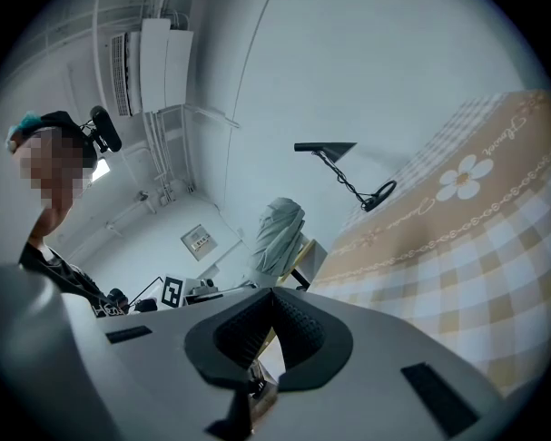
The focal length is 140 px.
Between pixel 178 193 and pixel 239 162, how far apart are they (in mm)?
1879

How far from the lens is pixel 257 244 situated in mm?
231

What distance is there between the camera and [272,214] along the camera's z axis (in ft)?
0.76

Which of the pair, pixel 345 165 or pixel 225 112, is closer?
pixel 345 165

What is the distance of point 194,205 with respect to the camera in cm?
254.1

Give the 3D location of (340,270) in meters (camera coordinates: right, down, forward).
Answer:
(0.231, 0.177, 0.442)

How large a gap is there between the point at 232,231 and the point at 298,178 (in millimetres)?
1856

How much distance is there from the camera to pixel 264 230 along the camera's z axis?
232mm

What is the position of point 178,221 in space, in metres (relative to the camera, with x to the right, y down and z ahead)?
(-1.834, 0.023, 2.263)

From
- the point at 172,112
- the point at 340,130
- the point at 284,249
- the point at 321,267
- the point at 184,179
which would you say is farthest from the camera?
the point at 184,179

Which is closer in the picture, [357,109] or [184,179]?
[357,109]

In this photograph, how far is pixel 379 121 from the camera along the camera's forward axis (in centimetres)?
55.8

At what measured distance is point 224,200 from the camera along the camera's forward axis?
7.361 feet

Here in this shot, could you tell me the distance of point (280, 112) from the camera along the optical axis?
35.21 inches

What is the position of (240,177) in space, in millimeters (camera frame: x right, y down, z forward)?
(-439, -538, 1632)

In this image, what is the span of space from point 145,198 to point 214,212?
127.9 cm

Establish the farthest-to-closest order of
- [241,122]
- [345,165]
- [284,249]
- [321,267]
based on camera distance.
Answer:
[241,122], [345,165], [321,267], [284,249]

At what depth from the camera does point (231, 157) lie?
1526mm

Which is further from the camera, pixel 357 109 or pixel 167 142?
pixel 167 142

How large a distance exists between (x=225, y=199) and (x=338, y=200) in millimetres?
1775

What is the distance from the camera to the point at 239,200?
1947mm

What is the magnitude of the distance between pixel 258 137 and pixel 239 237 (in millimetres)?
1871

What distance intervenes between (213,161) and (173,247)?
1.60 metres
